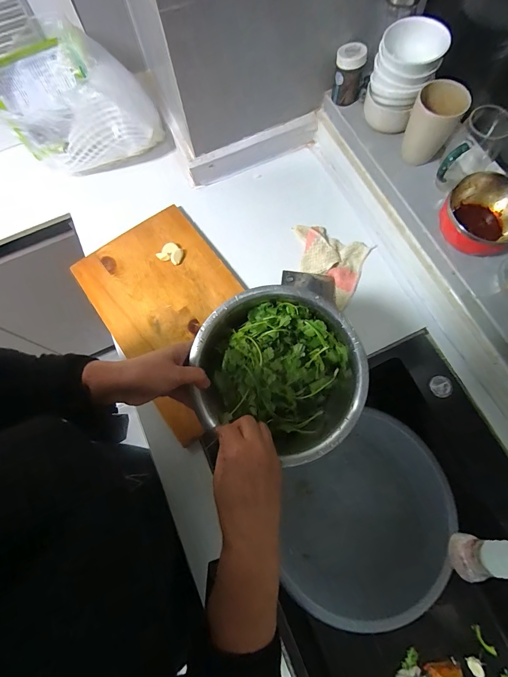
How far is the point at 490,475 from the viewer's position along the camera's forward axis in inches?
26.27

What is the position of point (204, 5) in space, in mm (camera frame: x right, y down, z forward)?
(-69, -460, 459)

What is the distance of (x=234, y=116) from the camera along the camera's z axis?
24.81 inches

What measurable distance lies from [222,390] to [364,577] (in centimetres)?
51.3

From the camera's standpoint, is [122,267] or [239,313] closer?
[239,313]

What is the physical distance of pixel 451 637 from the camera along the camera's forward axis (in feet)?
2.07

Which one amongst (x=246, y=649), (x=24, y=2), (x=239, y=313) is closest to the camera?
(x=246, y=649)

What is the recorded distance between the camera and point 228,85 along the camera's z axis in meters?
0.58

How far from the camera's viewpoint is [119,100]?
0.63m

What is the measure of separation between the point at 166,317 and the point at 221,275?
0.431 feet

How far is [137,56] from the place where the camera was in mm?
836

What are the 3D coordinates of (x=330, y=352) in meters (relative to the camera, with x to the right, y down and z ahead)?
(0.101, 0.019, 0.434)

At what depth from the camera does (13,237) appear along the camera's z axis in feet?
2.40

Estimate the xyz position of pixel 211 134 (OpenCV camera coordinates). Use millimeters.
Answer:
(-81, -396, 643)

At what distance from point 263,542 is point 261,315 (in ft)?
0.86

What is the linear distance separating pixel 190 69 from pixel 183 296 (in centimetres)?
36.7

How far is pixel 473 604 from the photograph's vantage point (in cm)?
64.5

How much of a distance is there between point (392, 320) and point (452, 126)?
0.32m

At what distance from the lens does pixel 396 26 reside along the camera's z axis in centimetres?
52.2

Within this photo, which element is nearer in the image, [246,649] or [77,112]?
[246,649]

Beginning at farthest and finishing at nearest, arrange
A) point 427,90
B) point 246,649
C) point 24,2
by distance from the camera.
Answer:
1. point 24,2
2. point 427,90
3. point 246,649

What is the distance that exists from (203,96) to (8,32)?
0.38 m

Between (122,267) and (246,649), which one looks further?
(122,267)
